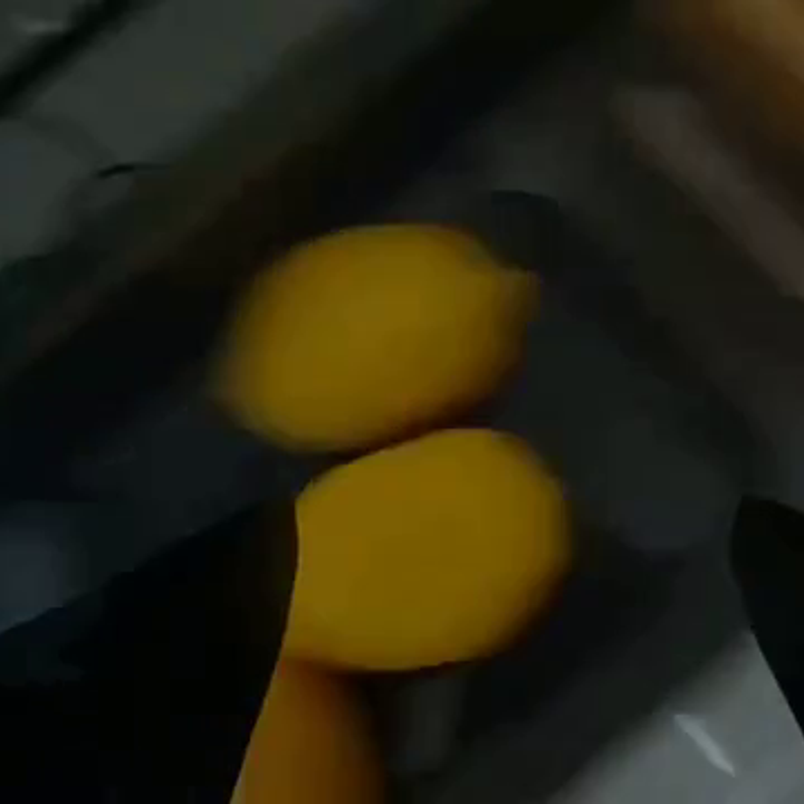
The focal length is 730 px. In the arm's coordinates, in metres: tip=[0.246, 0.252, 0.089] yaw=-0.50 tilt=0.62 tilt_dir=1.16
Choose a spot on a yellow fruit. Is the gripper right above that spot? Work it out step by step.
Yellow fruit: pixel (434, 523)
Going straight down, the gripper lands at: (524, 559)
Error right in the picture ≈ -0.019 m
Error up in the picture ≈ 0.008 m
Picture right, in the arm's axes = (cos(yaw), sin(yaw)) = (cos(-0.50), sin(-0.50)) = (0.878, -0.479)
Picture up, in the arm's axes = (-sin(yaw), cos(yaw)) = (0.479, 0.878)
Move = error right × picture right + error up × picture up = -0.019 × (0.878, -0.479) + 0.008 × (0.479, 0.878) = (-0.013, 0.016) m
Target = tip + move = (0.246, 0.252) + (-0.013, 0.016) = (0.233, 0.268) m
Length of the move = √((-0.013)² + 0.016²) = 0.021 m
Lined up (within 0.02 m)? 0.021 ≥ 0.02, so no
